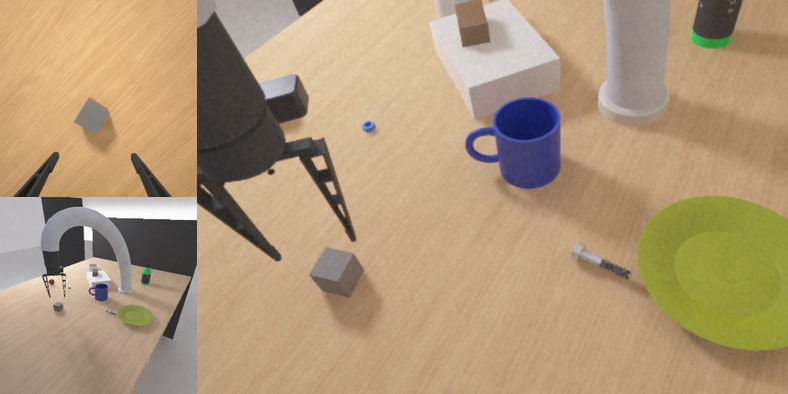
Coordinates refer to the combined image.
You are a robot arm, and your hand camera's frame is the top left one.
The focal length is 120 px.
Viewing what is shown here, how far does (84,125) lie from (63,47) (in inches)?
4.58

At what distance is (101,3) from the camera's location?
0.172 m

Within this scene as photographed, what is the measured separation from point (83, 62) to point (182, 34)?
151 millimetres

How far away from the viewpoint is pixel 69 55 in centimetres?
18.0

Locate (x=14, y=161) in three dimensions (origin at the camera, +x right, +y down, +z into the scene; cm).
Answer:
(-13.8, 10.4, 20.0)

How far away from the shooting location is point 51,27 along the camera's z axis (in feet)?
0.575

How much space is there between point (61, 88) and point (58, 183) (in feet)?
0.525

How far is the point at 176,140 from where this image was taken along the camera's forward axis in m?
0.197

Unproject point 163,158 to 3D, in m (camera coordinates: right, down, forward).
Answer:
(0.109, 0.100, 0.201)

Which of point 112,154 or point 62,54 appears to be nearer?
point 62,54

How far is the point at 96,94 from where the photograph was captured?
188 mm

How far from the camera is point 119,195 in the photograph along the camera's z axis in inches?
8.24

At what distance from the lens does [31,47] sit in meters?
0.178

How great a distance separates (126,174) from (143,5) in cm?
26.3

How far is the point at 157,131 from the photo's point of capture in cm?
19.5
